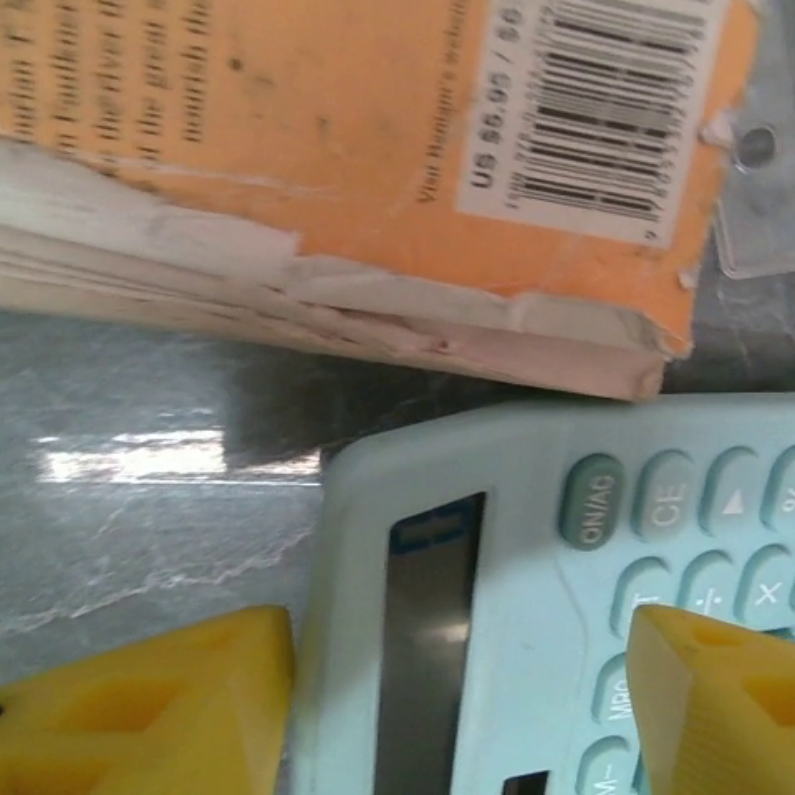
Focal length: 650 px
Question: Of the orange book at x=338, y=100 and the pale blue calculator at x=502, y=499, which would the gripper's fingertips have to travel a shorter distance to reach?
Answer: the pale blue calculator

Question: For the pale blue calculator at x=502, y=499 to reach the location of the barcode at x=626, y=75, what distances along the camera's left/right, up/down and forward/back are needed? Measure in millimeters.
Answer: right: 16 mm, up: 59 mm, back: 15 mm

